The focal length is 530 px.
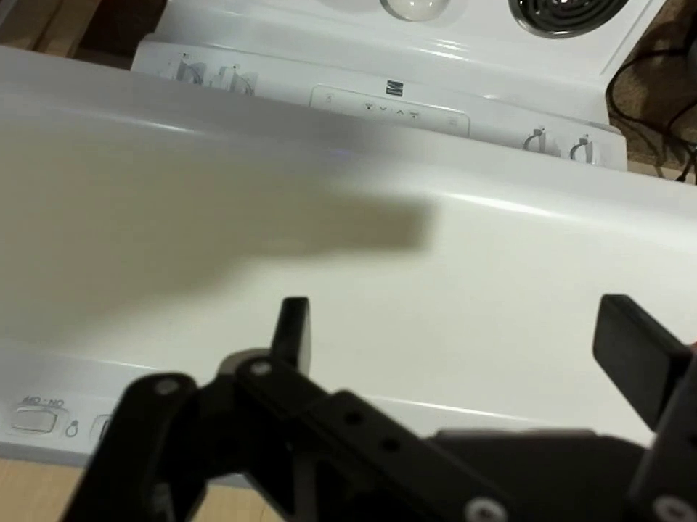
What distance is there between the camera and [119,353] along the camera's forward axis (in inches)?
12.70

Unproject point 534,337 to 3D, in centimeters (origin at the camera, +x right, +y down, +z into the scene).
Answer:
(10.8, 4.4, 30.7)

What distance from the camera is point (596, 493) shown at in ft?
0.269

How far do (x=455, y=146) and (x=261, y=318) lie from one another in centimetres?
14.2

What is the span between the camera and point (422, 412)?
338 mm

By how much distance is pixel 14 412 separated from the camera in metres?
0.302

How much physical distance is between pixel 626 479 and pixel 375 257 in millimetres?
199

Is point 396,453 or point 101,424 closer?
point 396,453

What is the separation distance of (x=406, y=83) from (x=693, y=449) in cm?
82.9

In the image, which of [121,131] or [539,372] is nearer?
[121,131]

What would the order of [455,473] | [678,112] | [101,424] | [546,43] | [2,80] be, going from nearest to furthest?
[455,473], [2,80], [101,424], [546,43], [678,112]

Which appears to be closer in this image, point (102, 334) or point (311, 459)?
point (311, 459)

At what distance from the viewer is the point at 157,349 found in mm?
319

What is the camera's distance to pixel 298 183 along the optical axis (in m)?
0.253

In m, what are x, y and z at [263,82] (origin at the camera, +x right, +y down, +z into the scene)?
(-0.126, -0.268, 0.799)

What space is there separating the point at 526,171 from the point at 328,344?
146mm

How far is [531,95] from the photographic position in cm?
89.2

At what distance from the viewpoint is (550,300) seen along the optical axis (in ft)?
0.956

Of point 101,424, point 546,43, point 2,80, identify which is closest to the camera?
point 2,80

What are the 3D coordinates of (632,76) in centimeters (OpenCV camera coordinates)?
(51.3, -33.3, 95.2)

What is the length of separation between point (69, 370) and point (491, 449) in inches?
11.78

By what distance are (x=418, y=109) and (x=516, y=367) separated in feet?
1.904

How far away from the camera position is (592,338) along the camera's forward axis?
0.305m
